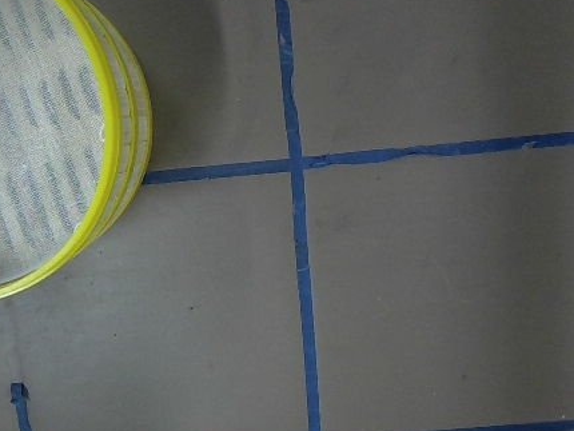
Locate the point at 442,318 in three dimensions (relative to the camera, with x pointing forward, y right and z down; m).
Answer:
(0.508, 0.125, 0.083)

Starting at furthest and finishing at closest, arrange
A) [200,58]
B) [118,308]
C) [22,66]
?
[118,308] → [200,58] → [22,66]

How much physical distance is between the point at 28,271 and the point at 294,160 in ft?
0.688

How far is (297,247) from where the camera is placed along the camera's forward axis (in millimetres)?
493

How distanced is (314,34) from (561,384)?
1.142ft

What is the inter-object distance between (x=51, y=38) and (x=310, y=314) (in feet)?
0.921

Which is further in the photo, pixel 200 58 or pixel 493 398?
pixel 493 398

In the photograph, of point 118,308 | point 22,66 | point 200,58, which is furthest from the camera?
point 118,308

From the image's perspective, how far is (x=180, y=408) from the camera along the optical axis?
1.682 ft

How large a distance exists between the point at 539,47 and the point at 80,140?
1.104ft

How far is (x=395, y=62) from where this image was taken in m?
0.471

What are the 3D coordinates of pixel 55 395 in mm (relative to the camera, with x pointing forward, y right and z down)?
(506, -195, 152)

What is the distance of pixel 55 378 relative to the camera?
0.503 m

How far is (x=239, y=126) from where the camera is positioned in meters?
0.474

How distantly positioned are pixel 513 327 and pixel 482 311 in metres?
0.029

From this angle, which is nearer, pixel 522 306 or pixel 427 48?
pixel 427 48

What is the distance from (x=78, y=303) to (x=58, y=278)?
0.026m

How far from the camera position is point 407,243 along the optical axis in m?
0.496

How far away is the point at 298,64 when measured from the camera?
46.8cm

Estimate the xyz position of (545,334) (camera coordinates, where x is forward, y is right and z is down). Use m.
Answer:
(0.514, 0.209, 0.097)

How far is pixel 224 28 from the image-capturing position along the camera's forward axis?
46.1 cm

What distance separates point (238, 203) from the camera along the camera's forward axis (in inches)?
19.07
